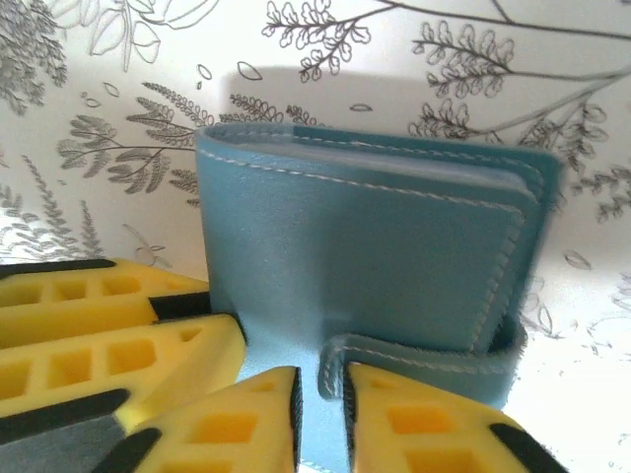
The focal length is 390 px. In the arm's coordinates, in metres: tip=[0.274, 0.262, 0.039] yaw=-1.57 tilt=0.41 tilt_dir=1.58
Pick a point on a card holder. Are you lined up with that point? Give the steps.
Card holder: at (378, 250)
Where the gripper would land: (327, 375)
Error right in the picture ≈ 0.011 m
Error up in the picture ≈ 0.036 m
Picture right, in the arm's axes = (cos(yaw), sin(yaw)) = (cos(-1.57), sin(-1.57)) = (0.001, -1.000)
Picture up, in the arm's axes = (-sin(yaw), cos(yaw)) = (1.000, 0.001)
Move = error right × picture right + error up × picture up = 0.011 × (0.001, -1.000) + 0.036 × (1.000, 0.001) = (0.036, -0.011) m
Target = tip + move = (0.274, 0.262) + (0.036, -0.011) = (0.310, 0.251) m
Length of the move = √(0.036² + (-0.011)²) = 0.038 m
Lined up (within 0.02 m)? 0.038 ≥ 0.02, so no
